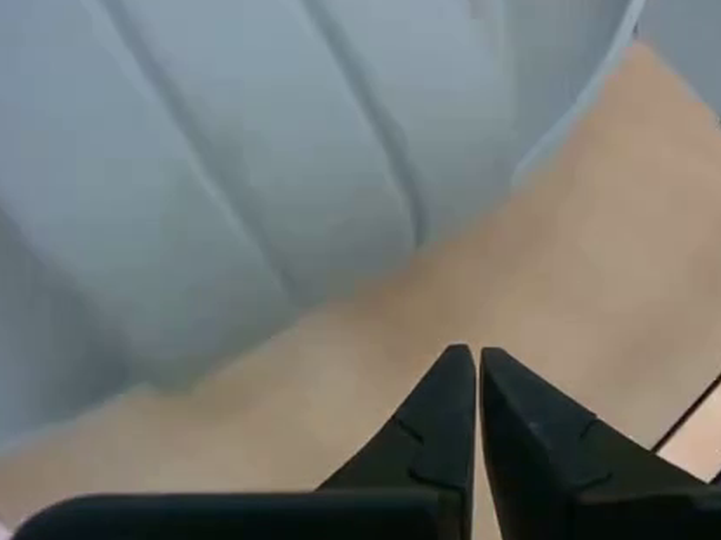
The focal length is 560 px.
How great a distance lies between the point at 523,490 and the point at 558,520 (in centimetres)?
1.3

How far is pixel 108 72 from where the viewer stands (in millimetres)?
104

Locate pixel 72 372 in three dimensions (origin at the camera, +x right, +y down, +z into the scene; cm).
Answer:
(-6.0, 2.2, 12.8)

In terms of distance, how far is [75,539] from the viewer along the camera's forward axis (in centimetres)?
3.8

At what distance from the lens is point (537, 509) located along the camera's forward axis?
0.068m

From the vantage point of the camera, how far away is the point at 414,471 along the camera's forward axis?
61 millimetres

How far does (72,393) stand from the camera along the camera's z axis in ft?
0.420

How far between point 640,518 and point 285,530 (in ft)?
0.090

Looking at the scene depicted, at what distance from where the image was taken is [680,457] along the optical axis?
0.304 metres

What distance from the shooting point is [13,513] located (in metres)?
0.311

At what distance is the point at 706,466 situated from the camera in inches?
11.98

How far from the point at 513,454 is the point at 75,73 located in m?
0.096

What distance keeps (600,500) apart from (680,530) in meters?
0.015

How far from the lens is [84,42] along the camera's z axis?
0.104 m

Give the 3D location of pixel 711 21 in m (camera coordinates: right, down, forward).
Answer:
(0.280, -0.200, 0.419)

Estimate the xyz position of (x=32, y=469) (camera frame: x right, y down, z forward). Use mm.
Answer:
(-165, 102, 308)
